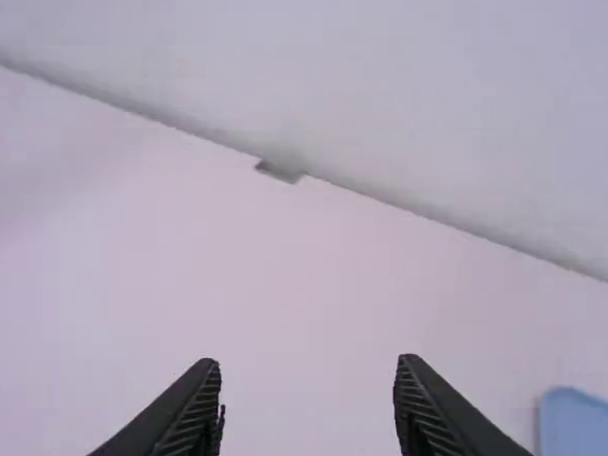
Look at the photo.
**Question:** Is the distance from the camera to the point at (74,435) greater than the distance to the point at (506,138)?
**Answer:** no

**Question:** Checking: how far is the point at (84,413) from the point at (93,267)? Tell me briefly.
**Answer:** roughly 15.6 centimeters

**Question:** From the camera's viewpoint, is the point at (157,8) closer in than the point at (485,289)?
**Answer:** no

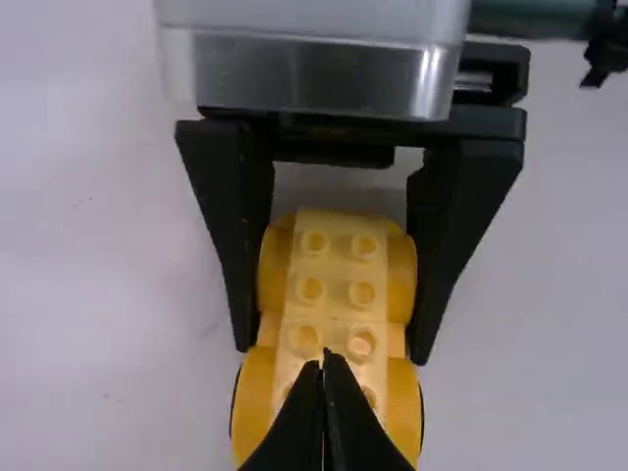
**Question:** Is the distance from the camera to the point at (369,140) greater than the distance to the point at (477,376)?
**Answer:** no

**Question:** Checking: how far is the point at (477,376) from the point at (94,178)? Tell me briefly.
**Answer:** roughly 19.6 centimeters

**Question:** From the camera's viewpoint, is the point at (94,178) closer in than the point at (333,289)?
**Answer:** no

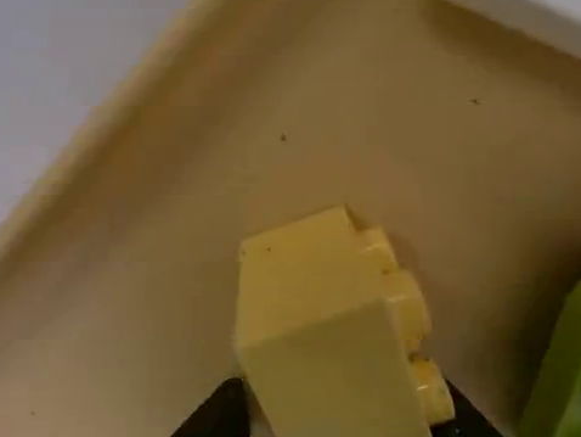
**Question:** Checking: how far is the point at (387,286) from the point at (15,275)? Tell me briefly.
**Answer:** roughly 6.0 centimeters

